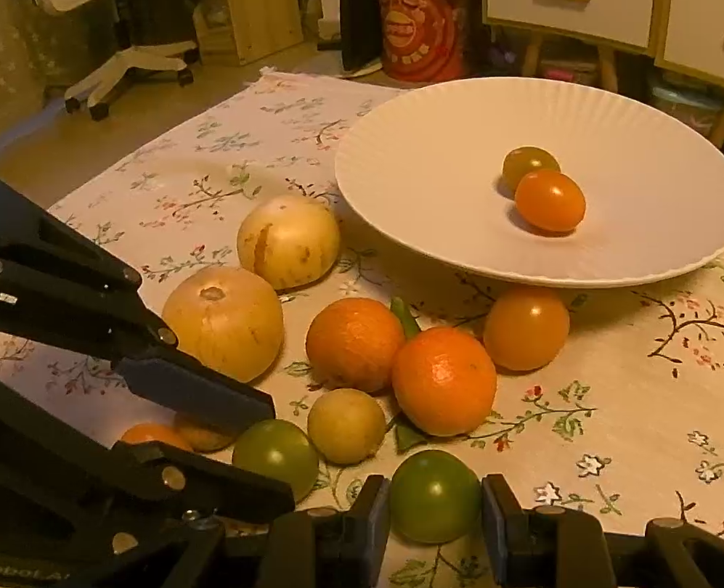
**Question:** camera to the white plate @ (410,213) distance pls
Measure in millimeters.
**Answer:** 252 millimeters.

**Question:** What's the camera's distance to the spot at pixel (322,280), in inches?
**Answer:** 10.5 inches.

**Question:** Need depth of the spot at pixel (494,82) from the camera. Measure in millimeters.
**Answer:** 330 millimeters.

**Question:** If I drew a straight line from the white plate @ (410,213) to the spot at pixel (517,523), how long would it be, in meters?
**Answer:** 0.173 meters.

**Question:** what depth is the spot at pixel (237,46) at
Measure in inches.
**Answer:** 65.1 inches.

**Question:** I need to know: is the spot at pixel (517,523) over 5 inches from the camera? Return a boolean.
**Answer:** False

